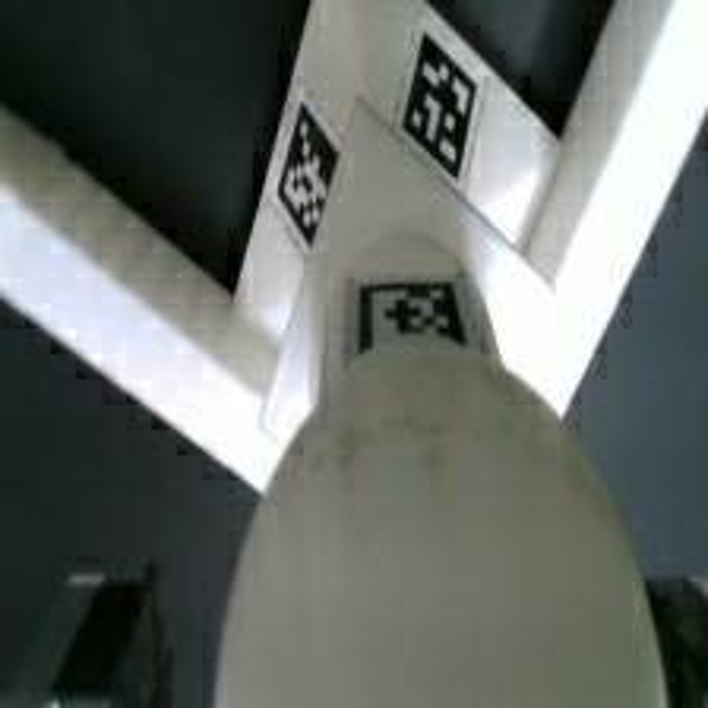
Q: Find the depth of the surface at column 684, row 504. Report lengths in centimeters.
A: 21.7 cm
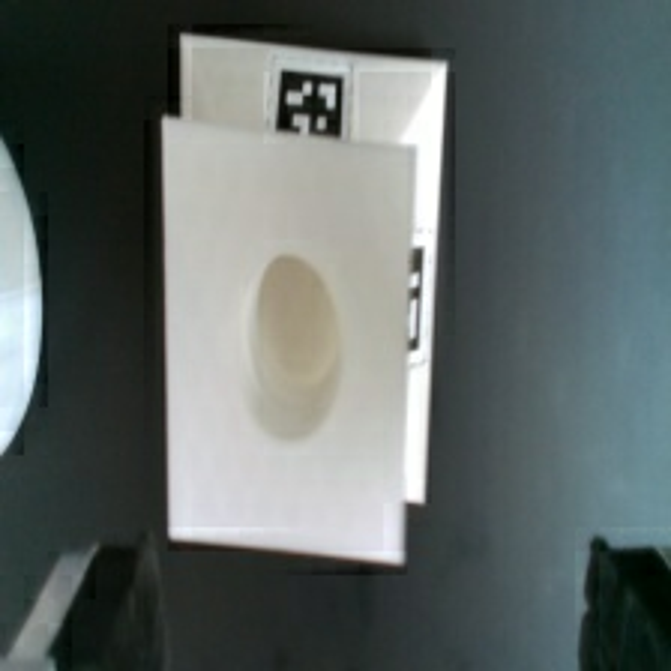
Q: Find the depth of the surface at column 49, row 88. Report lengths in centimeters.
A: 16.5 cm
